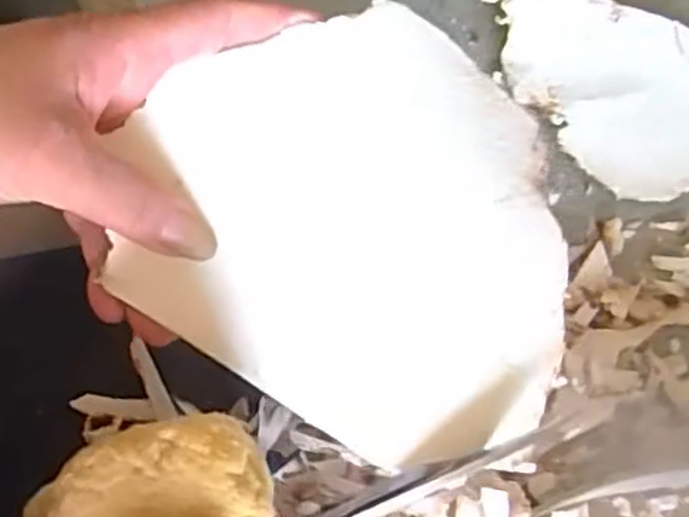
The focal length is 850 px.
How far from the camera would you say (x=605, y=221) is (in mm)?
382

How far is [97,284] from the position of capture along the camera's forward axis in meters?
0.26

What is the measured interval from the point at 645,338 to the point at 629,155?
0.09 meters

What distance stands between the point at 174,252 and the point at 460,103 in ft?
0.37

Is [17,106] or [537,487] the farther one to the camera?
[537,487]

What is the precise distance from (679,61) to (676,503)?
7.84 inches

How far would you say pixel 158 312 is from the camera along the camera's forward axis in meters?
0.26

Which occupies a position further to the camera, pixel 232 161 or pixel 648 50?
pixel 648 50

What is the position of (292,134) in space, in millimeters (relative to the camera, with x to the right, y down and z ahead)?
(-18, -42, 287)

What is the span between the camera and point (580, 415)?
31.8 centimetres

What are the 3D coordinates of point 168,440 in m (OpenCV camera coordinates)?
(-0.044, 0.045, 0.206)

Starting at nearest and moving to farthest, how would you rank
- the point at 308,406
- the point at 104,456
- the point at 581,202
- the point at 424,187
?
the point at 104,456 → the point at 308,406 → the point at 424,187 → the point at 581,202

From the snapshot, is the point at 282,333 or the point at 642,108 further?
the point at 642,108

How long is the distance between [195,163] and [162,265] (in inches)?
1.44

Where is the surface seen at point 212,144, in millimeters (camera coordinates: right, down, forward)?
(-44, -38, 279)

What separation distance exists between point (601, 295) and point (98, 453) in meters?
0.23

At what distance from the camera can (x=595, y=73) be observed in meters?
0.41

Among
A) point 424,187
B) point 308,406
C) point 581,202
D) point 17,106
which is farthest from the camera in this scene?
point 581,202

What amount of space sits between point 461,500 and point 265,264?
10.3 cm

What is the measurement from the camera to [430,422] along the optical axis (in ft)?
0.88

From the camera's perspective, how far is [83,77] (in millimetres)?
243

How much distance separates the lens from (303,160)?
28.7 centimetres

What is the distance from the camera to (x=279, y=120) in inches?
11.26
